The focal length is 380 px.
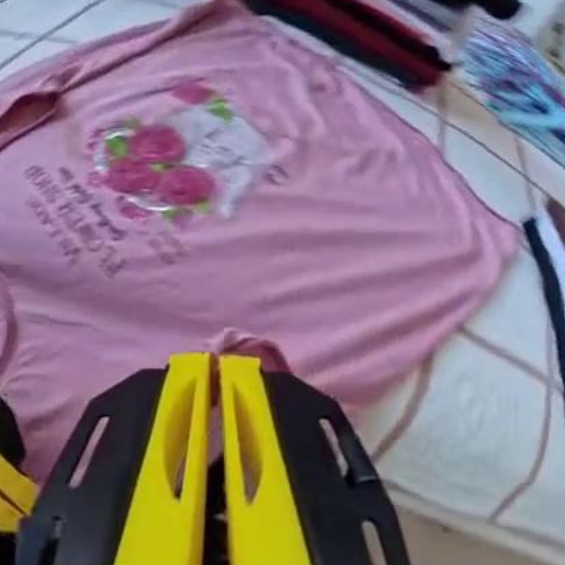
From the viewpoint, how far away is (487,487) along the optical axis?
29.5 centimetres

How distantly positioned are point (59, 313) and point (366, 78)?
46.8 centimetres

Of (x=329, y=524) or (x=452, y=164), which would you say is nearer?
(x=329, y=524)

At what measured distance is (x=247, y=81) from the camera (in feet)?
1.30

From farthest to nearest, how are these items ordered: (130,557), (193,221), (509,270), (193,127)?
(509,270)
(193,127)
(193,221)
(130,557)

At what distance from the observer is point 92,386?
0.700ft

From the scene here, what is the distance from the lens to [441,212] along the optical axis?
0.39m

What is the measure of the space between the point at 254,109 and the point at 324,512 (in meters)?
0.37

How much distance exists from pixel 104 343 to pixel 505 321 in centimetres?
35.4

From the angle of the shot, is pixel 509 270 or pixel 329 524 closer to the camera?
pixel 329 524

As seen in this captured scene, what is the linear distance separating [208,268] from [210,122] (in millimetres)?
153

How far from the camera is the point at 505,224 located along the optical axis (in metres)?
0.43

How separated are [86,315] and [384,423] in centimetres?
23.6

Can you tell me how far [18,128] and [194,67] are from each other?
7.42 inches

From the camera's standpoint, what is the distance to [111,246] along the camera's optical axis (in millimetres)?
255

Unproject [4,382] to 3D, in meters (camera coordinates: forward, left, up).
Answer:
(0.199, 0.177, -0.053)

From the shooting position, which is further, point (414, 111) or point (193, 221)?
point (414, 111)

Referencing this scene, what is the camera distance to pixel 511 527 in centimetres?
32.0

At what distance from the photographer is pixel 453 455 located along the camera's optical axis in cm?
28.7

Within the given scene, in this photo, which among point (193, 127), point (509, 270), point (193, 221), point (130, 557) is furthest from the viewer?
point (509, 270)

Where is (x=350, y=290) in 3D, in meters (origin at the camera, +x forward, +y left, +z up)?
(0.297, -0.051, -0.004)

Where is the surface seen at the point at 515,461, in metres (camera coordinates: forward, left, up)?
(0.293, -0.220, -0.144)

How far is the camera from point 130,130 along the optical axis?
0.30m
